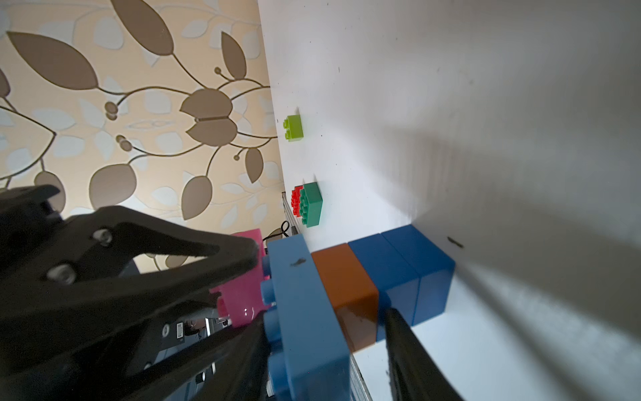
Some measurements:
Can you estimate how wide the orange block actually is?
0.7 inches
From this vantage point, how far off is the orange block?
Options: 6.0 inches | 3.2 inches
3.2 inches
